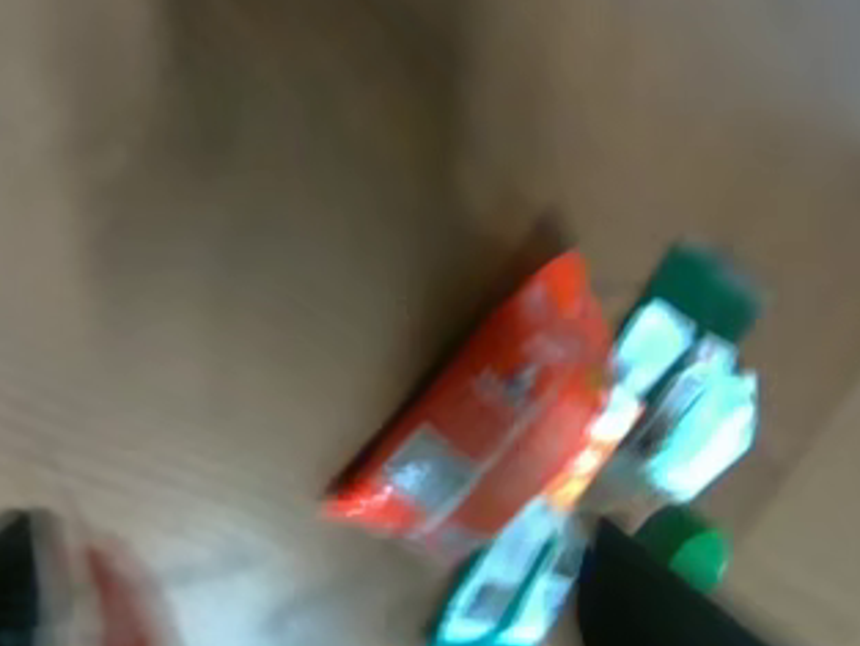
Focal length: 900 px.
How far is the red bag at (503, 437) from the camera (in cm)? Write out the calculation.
Actual size ~ 14.5 cm
Endpoints: (410, 538), (606, 326)
Size in pixels = sqrt((606 - 410)**2 + (538 - 326)**2) = 289 px
Depth = focal length * actual size / size in pixels = 900 * 14.5 / 289 = 45.2 cm
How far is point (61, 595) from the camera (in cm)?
35.5
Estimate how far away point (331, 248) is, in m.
0.353
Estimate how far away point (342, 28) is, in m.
0.307
